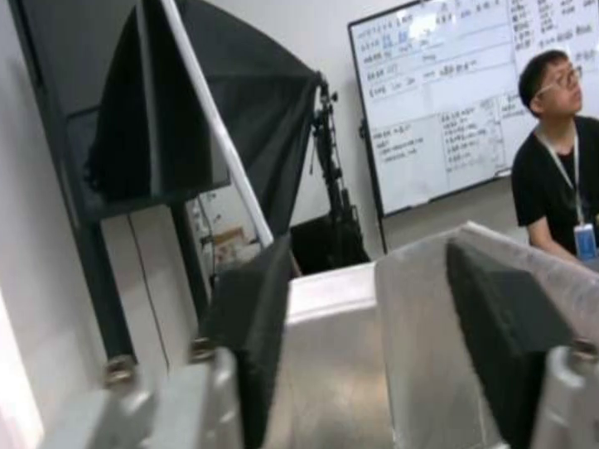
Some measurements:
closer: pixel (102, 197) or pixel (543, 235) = pixel (102, 197)
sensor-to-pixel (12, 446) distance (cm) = 73
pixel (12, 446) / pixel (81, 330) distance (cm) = 22
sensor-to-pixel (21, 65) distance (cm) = 89
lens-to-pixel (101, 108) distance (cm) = 86
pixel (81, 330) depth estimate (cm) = 91
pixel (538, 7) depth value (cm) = 233
